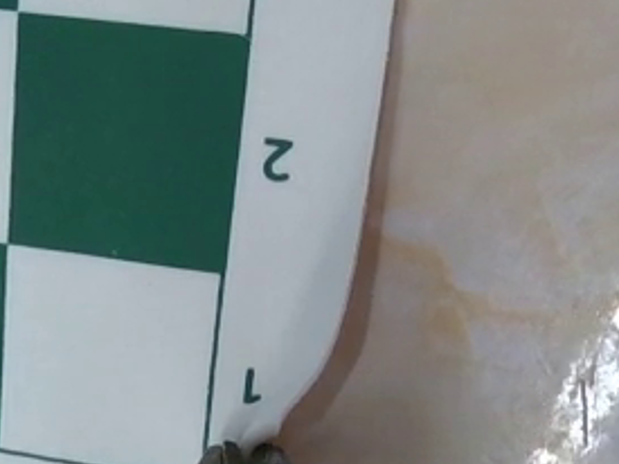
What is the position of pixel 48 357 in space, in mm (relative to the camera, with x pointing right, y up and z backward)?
(-45, -21, -149)

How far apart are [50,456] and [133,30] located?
0.241 ft

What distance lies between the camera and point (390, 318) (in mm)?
141

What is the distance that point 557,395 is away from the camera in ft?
0.455

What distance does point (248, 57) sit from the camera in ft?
0.455

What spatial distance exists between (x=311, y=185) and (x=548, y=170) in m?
0.036

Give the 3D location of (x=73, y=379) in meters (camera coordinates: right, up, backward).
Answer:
(-0.041, -0.025, -0.149)

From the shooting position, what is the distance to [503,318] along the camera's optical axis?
0.454 feet

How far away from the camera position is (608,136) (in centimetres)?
13.4

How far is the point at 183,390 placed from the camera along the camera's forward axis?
0.147m

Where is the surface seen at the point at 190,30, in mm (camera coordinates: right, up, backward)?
(-18, 30, -139)

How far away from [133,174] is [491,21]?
0.059m

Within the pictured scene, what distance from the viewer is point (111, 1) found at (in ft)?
0.460

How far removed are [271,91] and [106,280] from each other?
0.134ft

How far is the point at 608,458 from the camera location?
0.457 feet

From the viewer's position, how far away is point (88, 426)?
5.88 inches
